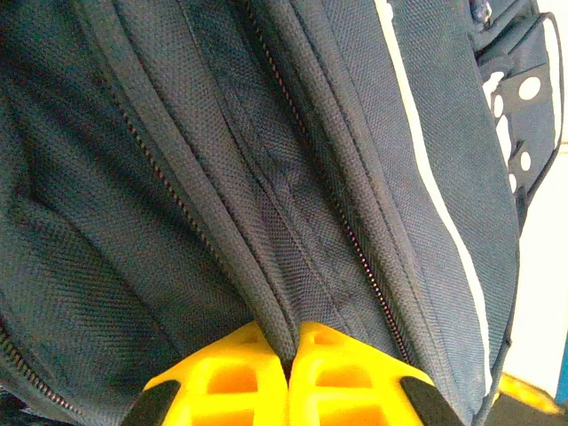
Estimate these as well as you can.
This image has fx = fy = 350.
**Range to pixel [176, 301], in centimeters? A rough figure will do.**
8 cm

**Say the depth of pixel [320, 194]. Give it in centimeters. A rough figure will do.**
9 cm

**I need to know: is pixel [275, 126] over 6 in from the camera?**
nope

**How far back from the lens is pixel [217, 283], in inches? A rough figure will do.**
3 in

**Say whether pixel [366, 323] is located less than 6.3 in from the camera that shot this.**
yep

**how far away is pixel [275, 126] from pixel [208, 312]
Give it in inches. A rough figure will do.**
2 in

